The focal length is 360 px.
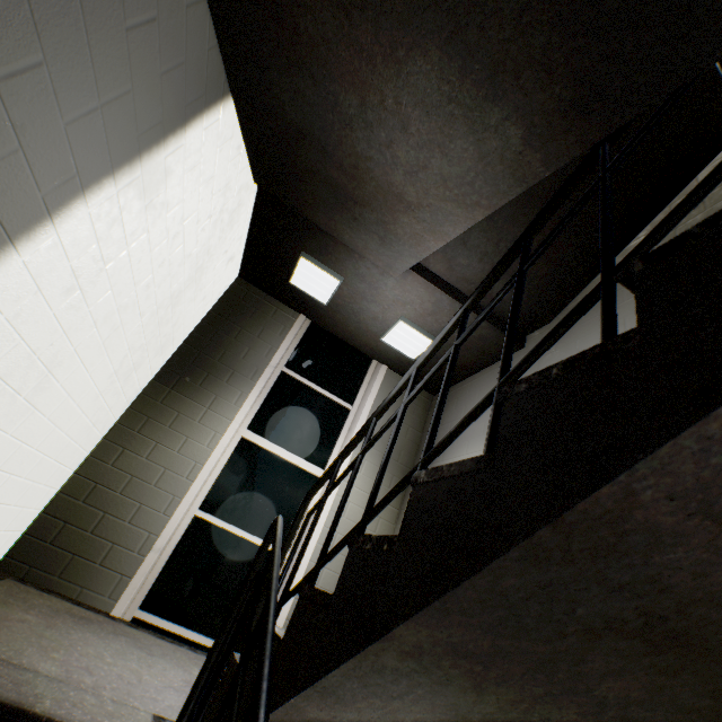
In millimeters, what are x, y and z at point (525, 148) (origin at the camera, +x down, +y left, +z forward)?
(-767, -592, 1302)

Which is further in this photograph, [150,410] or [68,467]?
[150,410]

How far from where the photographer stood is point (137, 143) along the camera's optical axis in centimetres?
158

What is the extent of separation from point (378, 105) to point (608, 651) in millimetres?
1862

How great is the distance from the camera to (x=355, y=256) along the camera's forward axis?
3.54 meters

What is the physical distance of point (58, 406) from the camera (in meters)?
2.21

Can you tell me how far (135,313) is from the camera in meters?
2.47

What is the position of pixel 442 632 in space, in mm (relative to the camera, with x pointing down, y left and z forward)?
(554, -167, 737)

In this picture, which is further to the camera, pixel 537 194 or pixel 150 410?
pixel 150 410

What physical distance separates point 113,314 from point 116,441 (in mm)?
1636

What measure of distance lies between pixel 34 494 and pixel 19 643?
47.0 inches

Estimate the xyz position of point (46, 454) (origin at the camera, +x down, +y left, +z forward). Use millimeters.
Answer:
(626, 2113, 2428)

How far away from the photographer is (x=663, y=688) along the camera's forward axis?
2.47 feet

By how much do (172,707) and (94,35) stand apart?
9.25 ft

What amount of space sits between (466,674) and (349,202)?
2.48 meters

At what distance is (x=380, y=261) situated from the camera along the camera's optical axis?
10.6 ft

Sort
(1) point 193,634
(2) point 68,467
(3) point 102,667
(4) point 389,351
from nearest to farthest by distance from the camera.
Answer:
1. (3) point 102,667
2. (2) point 68,467
3. (1) point 193,634
4. (4) point 389,351

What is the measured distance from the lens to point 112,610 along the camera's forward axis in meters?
2.81

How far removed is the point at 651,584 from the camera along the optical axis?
0.60 metres

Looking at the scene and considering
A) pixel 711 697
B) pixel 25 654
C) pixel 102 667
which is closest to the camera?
pixel 711 697

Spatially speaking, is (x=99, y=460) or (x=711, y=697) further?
(x=99, y=460)

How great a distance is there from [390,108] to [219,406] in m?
3.17

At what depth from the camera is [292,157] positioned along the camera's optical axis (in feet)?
7.66
